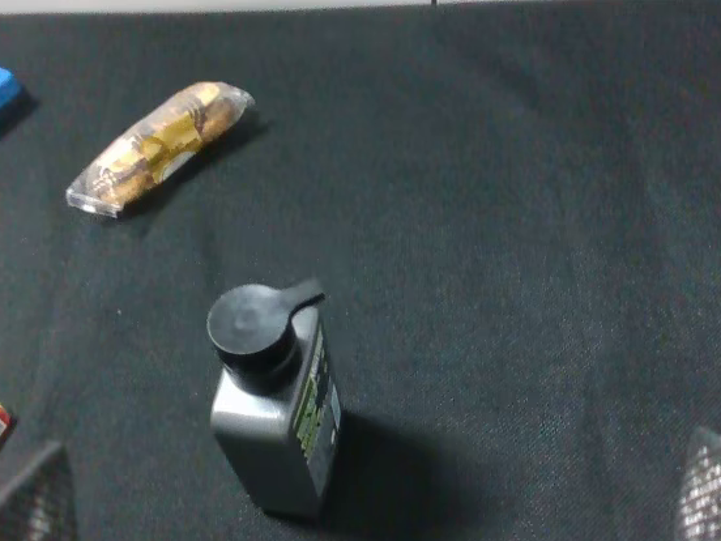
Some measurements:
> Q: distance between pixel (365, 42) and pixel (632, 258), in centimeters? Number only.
27.2
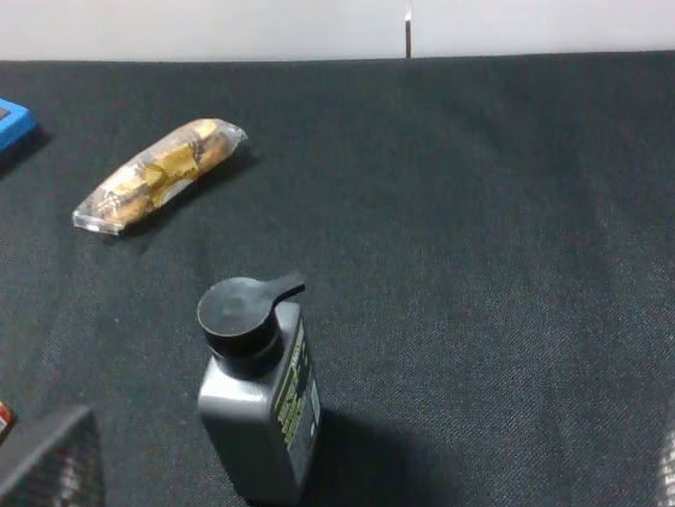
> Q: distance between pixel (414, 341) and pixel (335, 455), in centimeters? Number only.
9.0
